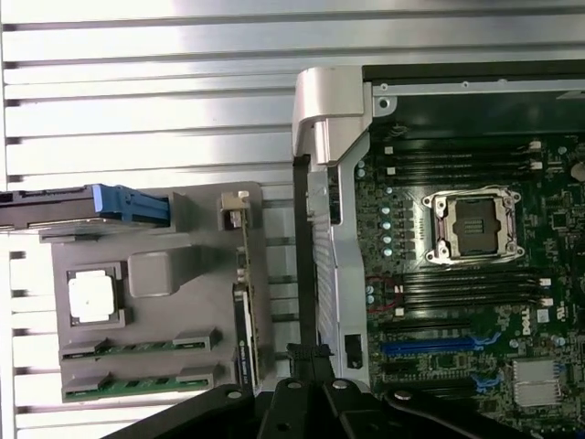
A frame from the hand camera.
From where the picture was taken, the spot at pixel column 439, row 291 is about 36 cm away.
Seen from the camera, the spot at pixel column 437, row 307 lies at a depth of 36 cm.
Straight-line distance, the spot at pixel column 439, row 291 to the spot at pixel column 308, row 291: 13 cm.
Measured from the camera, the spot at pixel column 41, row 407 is 37 cm away.
